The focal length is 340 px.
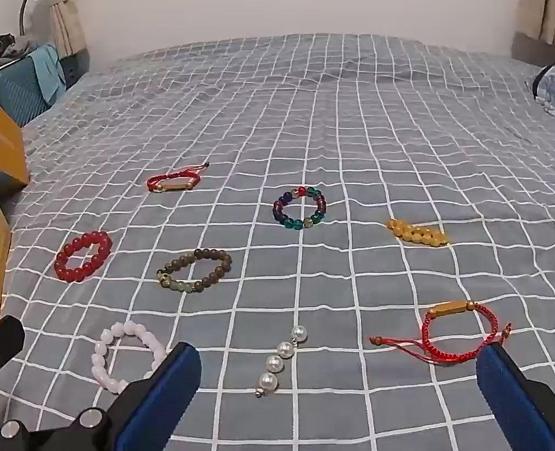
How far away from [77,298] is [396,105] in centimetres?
68.2

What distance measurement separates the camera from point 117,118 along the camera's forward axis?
0.767 meters

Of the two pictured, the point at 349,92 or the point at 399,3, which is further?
the point at 399,3

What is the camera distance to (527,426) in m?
0.056

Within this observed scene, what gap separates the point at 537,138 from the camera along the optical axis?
535 mm

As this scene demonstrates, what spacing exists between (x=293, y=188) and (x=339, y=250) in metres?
0.119

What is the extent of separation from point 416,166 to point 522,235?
7.06 inches

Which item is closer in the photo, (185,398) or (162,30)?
(185,398)

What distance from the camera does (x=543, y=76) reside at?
2.245 feet

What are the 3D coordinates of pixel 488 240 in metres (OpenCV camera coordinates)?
(0.212, 0.013, 0.297)

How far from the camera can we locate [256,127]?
59.2 centimetres

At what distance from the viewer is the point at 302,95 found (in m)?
0.756

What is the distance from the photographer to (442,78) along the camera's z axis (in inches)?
31.98

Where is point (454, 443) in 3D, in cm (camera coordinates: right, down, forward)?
(10.1, 13.1, 15.3)

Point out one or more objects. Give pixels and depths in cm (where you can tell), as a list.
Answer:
- bunched yellow bead bracelet (420,231)
- gold tube (451,310): 24.0 cm

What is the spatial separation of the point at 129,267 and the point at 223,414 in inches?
7.34

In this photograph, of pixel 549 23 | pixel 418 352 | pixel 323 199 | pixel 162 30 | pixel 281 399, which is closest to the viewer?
pixel 281 399

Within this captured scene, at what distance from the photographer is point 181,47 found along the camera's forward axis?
1131 mm
